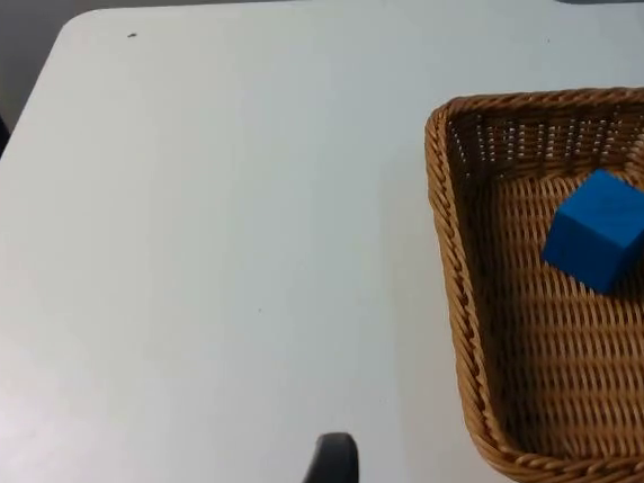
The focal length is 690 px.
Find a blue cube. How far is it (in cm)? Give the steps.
Location: (602, 229)
Edge pixels: (574, 276), (626, 183)
Apparent size = √((626 - 574)² + (276 - 183)²) = 107 px
Actual size ≈ 6.8 cm
Distance from the camera = focal length × actual size / apparent size = 690 × 6.8 / 107 = 43.9 cm
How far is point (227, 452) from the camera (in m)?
0.42
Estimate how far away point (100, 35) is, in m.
0.72
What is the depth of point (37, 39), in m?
0.86
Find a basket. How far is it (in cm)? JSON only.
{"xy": [458, 282], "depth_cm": 41.3}
